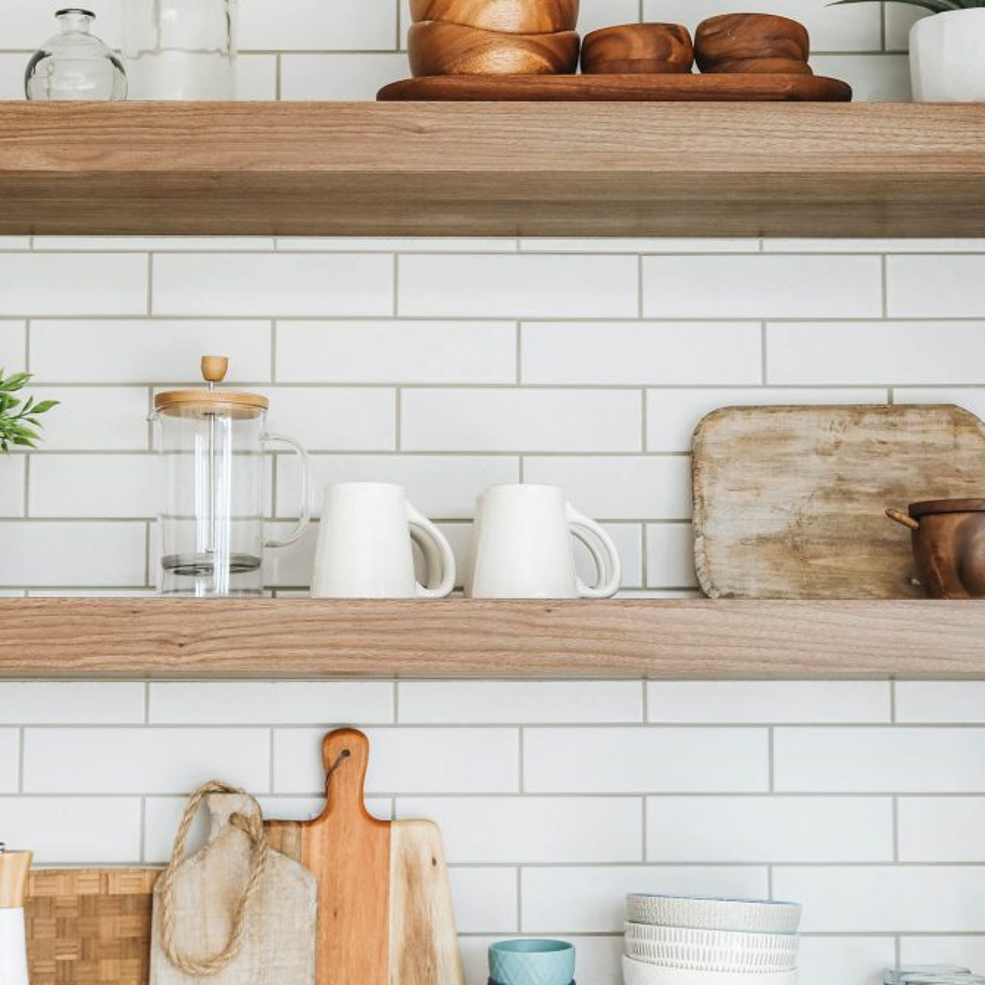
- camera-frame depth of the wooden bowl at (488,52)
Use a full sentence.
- In this image, the depth of the wooden bowl at (488,52) is roughly 184 centimetres.
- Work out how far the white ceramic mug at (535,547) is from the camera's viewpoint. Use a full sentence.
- The range from the camera to the white ceramic mug at (535,547) is 182 centimetres.
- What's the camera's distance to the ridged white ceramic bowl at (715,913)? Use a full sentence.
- The distance between the camera and the ridged white ceramic bowl at (715,913) comes out to 185 centimetres.
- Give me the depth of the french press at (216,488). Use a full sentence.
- The range from the camera to the french press at (216,488) is 188 centimetres.
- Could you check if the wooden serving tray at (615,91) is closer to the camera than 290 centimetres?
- Yes
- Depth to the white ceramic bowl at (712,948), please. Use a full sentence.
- From where the picture was taken, the white ceramic bowl at (712,948) is about 183 centimetres away.
